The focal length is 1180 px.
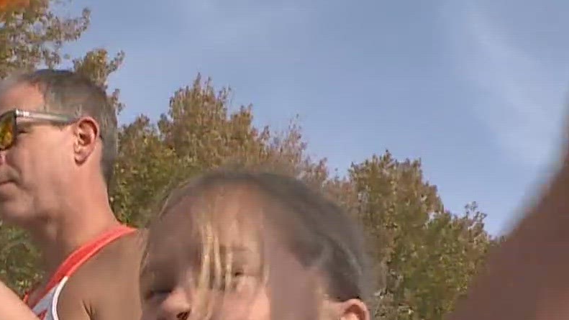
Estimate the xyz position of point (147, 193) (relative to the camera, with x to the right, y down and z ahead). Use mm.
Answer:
(-2017, 493, 17297)

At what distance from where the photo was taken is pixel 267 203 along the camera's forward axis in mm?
1668

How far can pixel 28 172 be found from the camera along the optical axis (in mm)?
2782

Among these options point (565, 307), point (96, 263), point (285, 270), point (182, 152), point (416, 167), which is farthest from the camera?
point (416, 167)

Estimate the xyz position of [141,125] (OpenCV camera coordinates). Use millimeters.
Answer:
(-2322, -564, 19147)

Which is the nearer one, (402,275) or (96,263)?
(96,263)

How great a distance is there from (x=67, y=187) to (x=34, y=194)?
0.08m

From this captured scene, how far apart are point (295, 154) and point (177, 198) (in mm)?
16237

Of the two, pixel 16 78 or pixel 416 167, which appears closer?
pixel 16 78

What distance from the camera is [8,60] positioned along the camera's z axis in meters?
15.3

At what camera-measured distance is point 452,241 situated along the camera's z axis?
2179 cm

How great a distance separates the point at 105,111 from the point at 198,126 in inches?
651

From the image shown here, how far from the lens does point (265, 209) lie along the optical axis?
5.43 ft

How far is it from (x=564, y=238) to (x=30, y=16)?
1461 cm

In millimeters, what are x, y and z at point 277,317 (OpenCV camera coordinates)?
(-9, 210, 1571)

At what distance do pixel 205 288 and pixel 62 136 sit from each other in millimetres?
1388

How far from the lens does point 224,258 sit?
1575mm

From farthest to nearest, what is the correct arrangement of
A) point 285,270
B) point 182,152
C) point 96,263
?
point 182,152 > point 96,263 > point 285,270

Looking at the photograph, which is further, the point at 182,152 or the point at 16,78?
the point at 182,152

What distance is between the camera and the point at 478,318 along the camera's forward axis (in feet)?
4.55

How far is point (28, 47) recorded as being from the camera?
51.6 feet

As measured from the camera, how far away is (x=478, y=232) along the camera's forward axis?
23.0m

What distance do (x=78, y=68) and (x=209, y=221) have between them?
1515 cm
